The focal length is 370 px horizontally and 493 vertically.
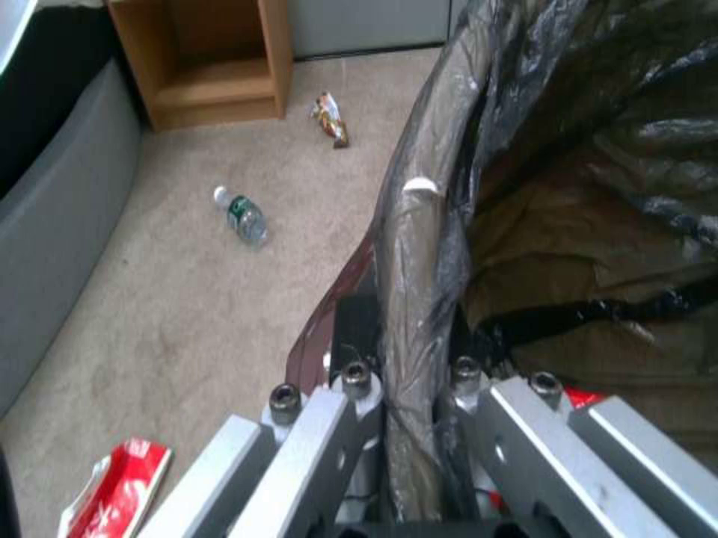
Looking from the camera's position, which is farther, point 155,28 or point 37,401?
point 155,28

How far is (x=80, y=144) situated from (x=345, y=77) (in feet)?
2.39

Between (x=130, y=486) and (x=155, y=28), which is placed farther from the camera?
(x=155, y=28)

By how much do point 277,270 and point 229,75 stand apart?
0.60 m

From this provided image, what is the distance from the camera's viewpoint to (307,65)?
4.021 feet

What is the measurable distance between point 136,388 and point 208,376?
0.12m

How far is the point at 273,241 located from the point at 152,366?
11.22 inches

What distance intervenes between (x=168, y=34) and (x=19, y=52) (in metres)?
0.49

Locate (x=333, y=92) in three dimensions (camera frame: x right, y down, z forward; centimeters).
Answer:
(-7.5, -41.5, 111.4)

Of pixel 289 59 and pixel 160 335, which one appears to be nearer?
pixel 160 335

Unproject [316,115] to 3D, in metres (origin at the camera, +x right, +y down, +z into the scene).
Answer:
(-0.117, -0.332, 1.022)

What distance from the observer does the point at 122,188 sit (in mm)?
864

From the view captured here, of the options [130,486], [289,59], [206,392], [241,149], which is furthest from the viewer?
[289,59]

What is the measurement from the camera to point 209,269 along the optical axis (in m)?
0.74

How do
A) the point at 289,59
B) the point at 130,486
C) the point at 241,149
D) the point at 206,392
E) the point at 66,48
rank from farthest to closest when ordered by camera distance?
the point at 289,59 → the point at 241,149 → the point at 66,48 → the point at 206,392 → the point at 130,486

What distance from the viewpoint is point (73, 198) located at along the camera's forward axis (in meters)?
0.72

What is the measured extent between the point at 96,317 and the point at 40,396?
0.13m

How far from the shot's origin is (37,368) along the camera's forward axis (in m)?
0.64

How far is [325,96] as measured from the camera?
1.03 m

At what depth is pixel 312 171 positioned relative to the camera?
899 millimetres

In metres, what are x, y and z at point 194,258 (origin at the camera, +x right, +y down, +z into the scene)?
(-0.342, -0.025, 0.760)

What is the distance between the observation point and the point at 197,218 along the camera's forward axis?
82.7cm

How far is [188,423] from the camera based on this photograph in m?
0.57
